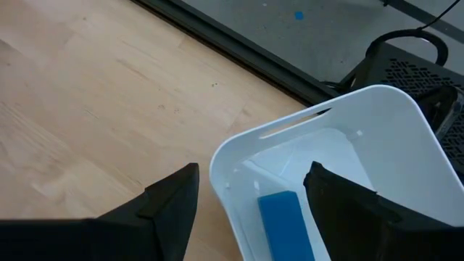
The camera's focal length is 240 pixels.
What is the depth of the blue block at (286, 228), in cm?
18.0
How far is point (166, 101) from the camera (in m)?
0.233
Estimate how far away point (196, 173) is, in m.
0.093
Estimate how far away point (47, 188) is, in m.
0.215
